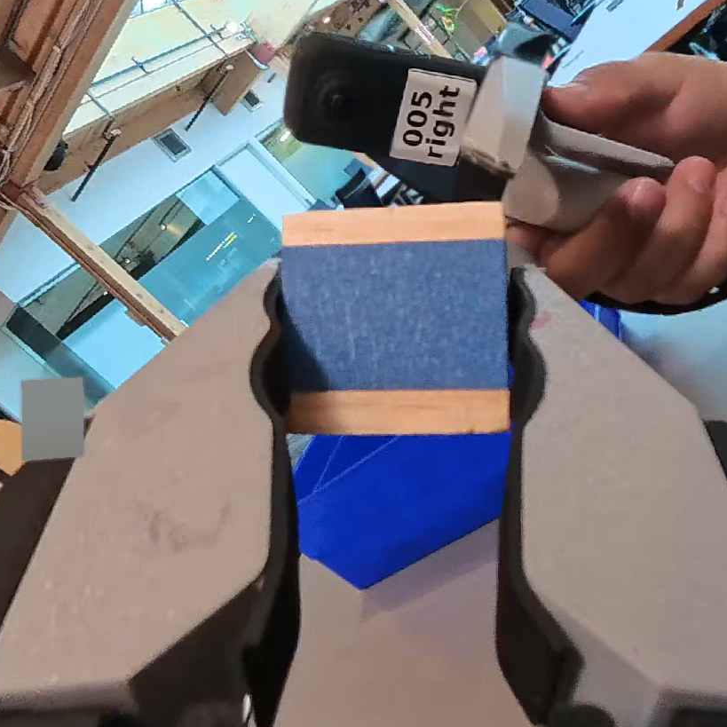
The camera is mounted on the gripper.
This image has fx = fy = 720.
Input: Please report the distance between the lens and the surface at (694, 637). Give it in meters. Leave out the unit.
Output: 0.066
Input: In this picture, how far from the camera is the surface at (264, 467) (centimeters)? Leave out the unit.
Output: 8.7
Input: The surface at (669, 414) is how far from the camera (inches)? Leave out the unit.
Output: 3.6
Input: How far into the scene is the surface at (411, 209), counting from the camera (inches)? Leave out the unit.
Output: 4.6
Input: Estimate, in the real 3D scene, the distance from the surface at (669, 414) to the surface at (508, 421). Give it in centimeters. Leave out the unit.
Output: 3.0
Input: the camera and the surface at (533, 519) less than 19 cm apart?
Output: Yes
